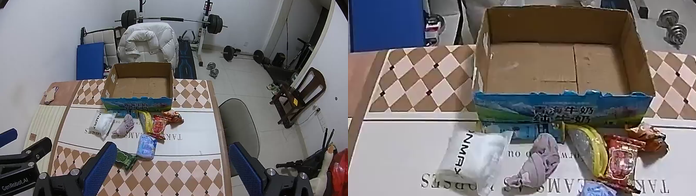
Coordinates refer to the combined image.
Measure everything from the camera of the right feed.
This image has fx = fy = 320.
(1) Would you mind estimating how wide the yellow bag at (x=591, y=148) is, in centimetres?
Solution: 5.7 centimetres
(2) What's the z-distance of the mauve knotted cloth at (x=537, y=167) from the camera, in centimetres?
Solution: 53.7 centimetres
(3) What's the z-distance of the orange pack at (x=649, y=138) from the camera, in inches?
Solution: 21.8 inches
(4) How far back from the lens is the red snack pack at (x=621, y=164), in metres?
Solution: 0.535 metres
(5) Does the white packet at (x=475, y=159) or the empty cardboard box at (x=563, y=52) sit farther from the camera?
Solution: the empty cardboard box
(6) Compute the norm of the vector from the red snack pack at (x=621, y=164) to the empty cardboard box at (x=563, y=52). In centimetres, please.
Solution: 30.7 centimetres
